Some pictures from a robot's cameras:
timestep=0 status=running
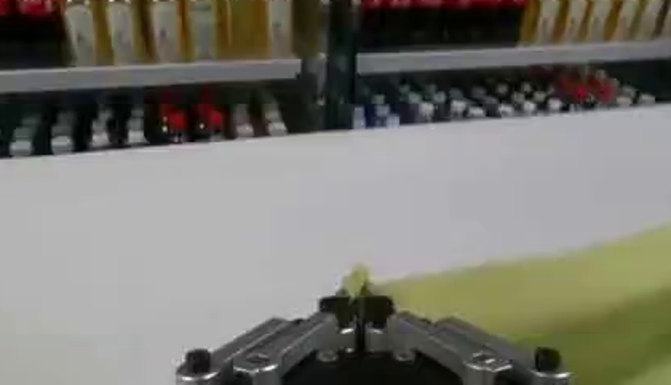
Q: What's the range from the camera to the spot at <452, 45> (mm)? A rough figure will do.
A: Along the camera's viewing axis, the spot at <452, 45> is 1153 mm out.
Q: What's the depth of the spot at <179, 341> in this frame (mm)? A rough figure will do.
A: In camera coordinates, the spot at <179, 341> has a depth of 316 mm.
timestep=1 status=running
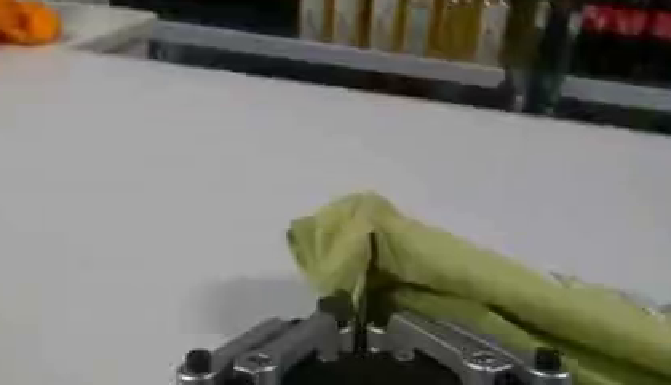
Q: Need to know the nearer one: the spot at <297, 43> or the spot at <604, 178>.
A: In the comparison between the spot at <297, 43> and the spot at <604, 178>, the closer to the camera is the spot at <604, 178>.
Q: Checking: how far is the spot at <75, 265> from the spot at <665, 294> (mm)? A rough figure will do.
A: The vector from the spot at <75, 265> to the spot at <665, 294> has a length of 332 mm.
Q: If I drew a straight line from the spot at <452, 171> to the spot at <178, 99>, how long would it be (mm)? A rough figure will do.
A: Straight-line distance, the spot at <452, 171> to the spot at <178, 99>: 270 mm.
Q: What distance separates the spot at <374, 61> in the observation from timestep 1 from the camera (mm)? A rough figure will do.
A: From the lens, the spot at <374, 61> in the observation from timestep 1 is about 1061 mm away.
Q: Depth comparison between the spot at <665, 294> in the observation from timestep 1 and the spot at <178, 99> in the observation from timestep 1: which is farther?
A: Between the spot at <178, 99> in the observation from timestep 1 and the spot at <665, 294> in the observation from timestep 1, the one that lies farther from the camera is the spot at <178, 99> in the observation from timestep 1.
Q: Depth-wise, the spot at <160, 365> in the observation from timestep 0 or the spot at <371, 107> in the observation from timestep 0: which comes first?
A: Looking at the spot at <160, 365> in the observation from timestep 0 and the spot at <371, 107> in the observation from timestep 0, the camera sits closer to the spot at <160, 365> in the observation from timestep 0.
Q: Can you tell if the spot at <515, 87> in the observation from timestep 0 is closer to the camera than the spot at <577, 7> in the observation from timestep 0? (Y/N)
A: N.
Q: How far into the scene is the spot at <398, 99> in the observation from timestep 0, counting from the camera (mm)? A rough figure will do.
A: The distance from the camera to the spot at <398, 99> in the observation from timestep 0 is 1273 mm.
